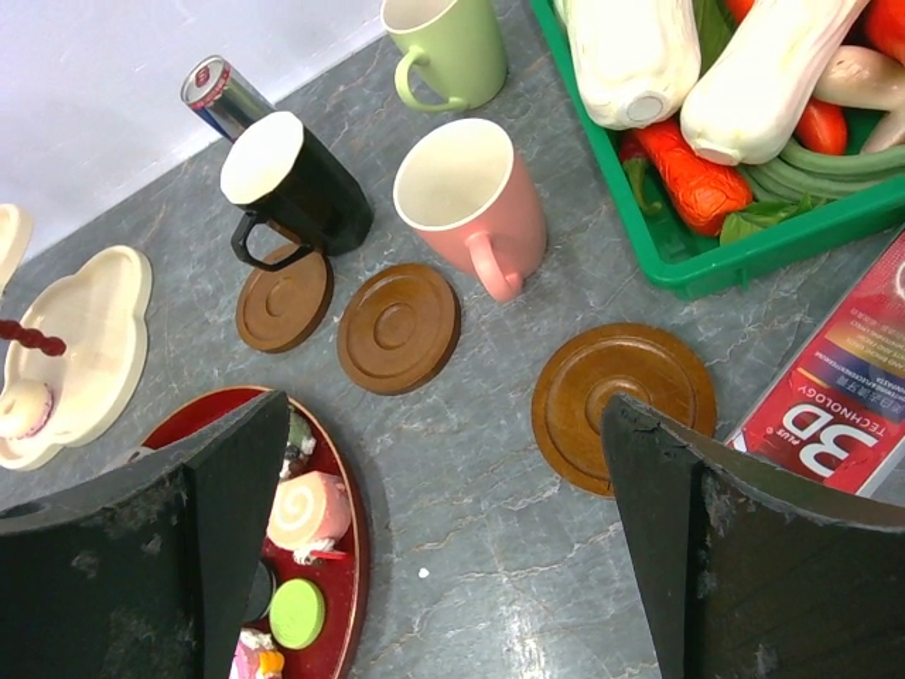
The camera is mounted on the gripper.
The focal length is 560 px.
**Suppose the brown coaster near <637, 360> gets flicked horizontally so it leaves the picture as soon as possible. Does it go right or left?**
right

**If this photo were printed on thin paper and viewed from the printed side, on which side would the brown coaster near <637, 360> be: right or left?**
right

